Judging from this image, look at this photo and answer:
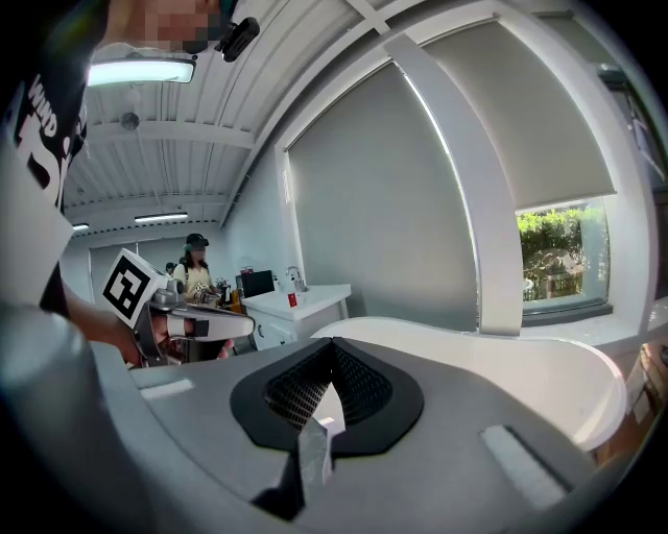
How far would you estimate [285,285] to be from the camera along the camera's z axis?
4.970 ft

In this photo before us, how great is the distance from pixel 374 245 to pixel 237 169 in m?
2.638

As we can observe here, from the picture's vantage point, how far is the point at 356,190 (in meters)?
1.120

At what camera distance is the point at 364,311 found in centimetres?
120.6

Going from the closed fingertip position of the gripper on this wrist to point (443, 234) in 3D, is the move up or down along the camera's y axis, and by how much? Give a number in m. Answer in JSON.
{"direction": "up", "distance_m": 0.214}

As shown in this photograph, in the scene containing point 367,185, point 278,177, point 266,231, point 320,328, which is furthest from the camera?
point 266,231

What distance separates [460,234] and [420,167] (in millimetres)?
457

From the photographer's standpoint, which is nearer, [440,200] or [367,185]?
[440,200]

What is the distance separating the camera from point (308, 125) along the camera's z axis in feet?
4.384

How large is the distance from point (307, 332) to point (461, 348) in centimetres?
80.5

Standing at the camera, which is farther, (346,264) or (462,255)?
(346,264)

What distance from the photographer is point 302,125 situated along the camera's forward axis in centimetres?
135.7

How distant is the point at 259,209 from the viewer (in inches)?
79.21

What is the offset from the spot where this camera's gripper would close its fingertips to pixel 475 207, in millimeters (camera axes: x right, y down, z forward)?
(620, -299, 435)

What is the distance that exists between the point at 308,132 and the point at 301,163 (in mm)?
341

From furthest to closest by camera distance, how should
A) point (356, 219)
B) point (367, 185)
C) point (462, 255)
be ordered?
point (356, 219)
point (367, 185)
point (462, 255)

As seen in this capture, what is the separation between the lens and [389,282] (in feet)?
3.405

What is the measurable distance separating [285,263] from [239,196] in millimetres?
2082

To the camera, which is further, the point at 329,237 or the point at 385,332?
the point at 329,237

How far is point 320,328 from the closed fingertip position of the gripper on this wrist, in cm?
89.8

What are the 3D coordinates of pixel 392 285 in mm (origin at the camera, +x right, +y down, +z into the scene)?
(383, 151, 1025)

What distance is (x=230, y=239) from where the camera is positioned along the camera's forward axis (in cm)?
343.5

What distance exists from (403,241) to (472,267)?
42.6cm

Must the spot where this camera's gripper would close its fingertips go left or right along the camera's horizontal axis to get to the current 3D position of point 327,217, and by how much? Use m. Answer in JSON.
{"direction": "left", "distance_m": 0.071}

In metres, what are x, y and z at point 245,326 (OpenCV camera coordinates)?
(-0.111, 0.079, 0.172)

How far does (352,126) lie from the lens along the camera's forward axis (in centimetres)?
104.2

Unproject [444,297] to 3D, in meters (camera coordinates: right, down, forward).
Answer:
(0.630, 0.204, 0.808)
